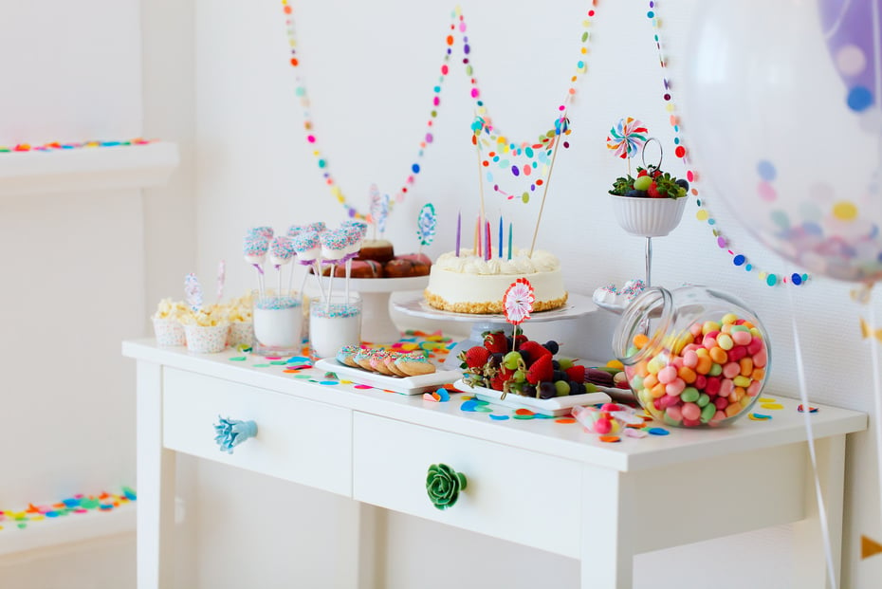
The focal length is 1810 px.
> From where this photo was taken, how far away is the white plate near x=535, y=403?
8.1 feet from the camera.
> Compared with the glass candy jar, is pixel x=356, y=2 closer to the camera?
no
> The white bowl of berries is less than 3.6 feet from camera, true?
no
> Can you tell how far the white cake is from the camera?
Close to 8.8 feet.
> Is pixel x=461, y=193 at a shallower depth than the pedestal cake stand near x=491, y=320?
no
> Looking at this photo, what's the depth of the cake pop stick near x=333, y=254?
9.2 feet from the camera.
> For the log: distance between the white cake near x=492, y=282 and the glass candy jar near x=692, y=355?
Approximately 1.3 feet.
